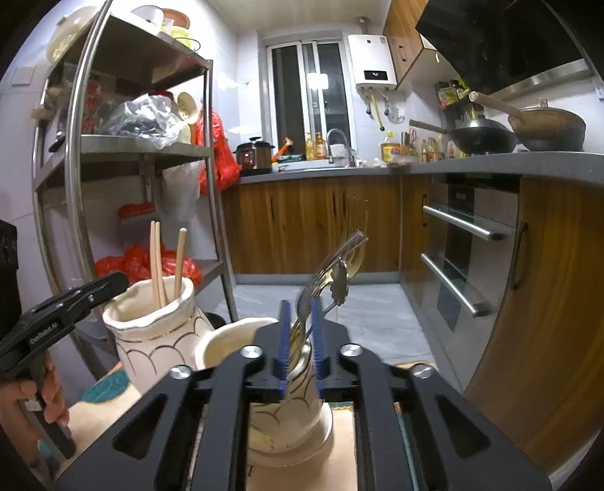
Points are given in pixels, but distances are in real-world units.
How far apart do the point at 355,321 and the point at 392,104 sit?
1.768m

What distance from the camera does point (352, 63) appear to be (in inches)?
58.80

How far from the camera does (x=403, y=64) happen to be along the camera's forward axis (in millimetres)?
1183

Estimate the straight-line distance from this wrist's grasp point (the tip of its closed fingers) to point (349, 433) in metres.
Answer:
0.153

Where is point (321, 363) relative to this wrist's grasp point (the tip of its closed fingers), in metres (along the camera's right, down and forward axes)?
(0.006, 0.006, -0.050)

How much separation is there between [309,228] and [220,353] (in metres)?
1.383

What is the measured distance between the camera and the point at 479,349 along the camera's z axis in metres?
0.468

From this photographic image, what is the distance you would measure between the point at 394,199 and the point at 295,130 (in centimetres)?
119.9

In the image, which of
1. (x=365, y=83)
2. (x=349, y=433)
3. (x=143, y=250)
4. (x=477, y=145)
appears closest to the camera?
(x=349, y=433)

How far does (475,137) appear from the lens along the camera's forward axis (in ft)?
2.269

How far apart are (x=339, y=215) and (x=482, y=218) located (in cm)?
101.5

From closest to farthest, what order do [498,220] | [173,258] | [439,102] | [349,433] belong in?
[349,433]
[498,220]
[173,258]
[439,102]

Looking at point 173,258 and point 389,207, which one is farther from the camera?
point 389,207

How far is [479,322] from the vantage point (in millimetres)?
489

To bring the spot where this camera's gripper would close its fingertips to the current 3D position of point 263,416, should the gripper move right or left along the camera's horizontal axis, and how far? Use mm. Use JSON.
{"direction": "left", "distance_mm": 25}

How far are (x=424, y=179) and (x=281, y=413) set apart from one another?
3.552ft

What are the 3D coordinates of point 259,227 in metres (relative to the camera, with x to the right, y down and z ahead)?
(-0.291, -0.153, 1.570)

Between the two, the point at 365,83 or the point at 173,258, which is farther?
the point at 365,83

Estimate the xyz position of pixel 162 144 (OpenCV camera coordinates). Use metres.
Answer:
(-0.356, -0.268, 0.471)

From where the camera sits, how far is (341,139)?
1.889m

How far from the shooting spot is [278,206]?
4.941ft

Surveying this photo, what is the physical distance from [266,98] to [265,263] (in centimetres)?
152.8

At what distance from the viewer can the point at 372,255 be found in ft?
4.948

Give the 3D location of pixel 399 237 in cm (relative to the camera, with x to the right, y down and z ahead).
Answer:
(64.3, -7.8, 144.3)

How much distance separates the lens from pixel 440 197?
775 millimetres

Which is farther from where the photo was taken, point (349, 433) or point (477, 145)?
point (477, 145)

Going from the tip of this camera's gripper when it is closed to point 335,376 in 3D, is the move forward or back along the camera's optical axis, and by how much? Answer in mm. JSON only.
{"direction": "back", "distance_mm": 56}
